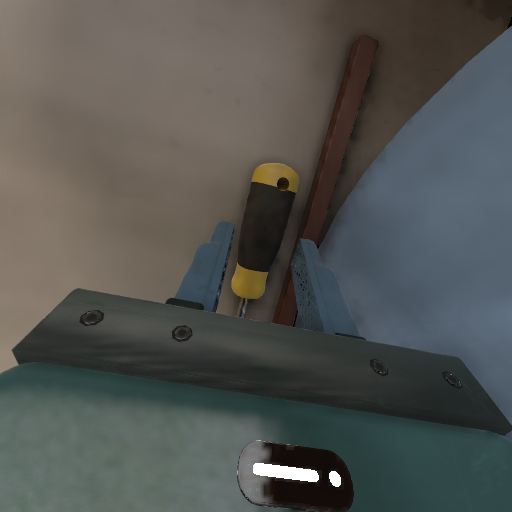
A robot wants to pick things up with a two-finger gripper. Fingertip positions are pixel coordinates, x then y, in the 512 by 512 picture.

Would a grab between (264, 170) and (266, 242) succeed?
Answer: No

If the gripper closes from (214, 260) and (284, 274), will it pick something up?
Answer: Yes

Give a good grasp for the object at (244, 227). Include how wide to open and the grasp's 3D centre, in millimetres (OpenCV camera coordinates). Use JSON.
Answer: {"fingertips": [[225, 225], [291, 239]], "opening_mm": 54, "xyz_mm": [3, -18, 192]}

